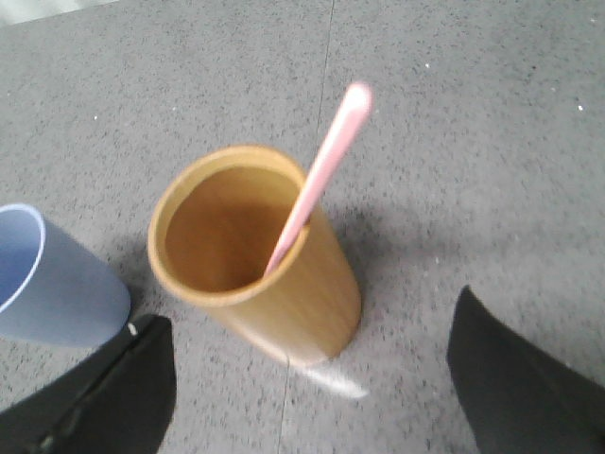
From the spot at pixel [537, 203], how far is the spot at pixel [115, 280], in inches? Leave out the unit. 12.0
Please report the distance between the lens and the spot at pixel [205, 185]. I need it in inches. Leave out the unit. 9.6
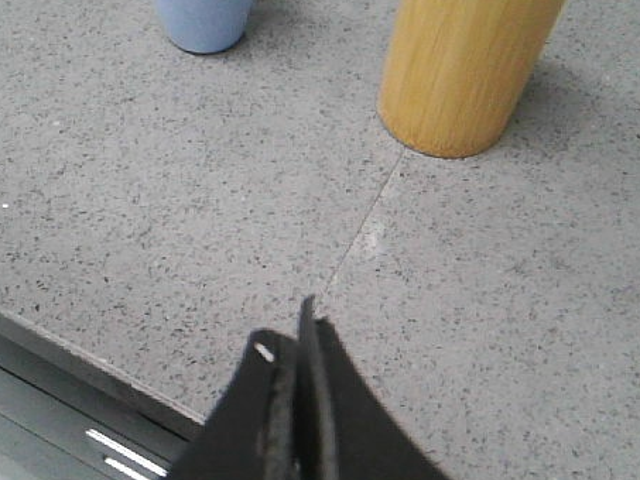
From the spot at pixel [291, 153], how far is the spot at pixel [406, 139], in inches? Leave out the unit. 2.7
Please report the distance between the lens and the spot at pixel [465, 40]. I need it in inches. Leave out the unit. 13.5
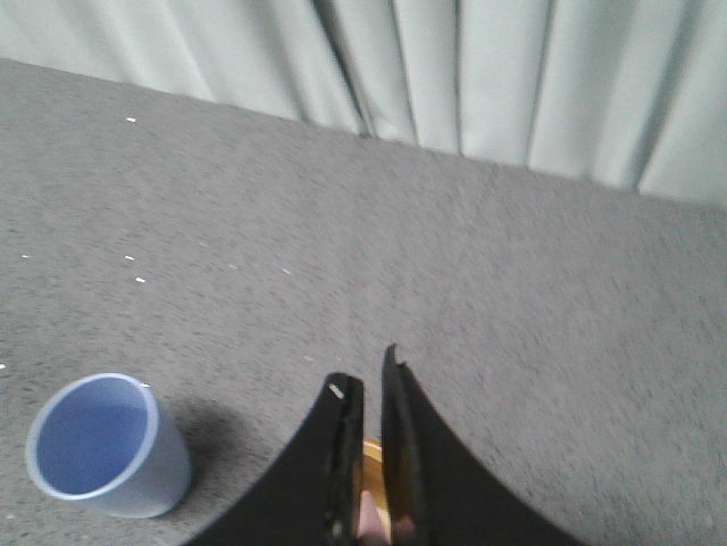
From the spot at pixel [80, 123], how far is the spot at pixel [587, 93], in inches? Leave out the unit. 23.0
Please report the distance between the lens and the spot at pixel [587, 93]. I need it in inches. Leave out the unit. 19.5
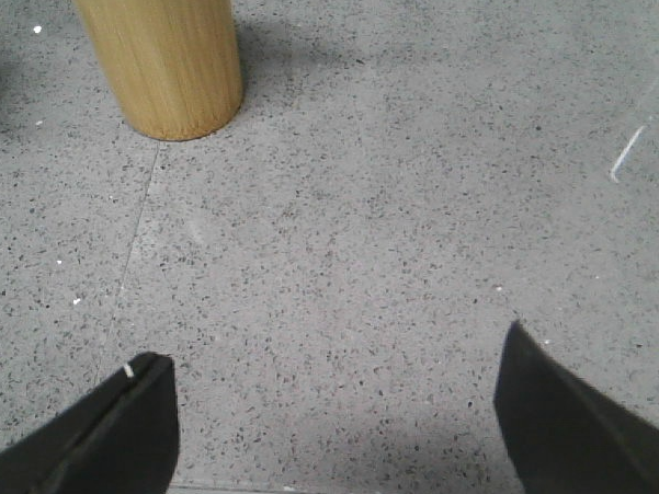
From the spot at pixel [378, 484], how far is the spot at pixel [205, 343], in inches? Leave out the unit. 4.1
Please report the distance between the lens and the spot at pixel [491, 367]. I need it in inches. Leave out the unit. 10.5
